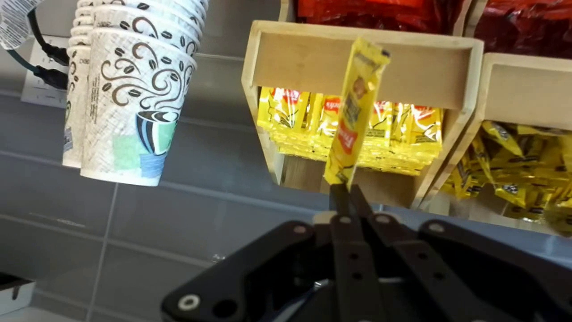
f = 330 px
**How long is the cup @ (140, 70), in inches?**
4.5

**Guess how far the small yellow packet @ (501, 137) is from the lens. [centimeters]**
23.0

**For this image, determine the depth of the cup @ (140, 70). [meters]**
0.253

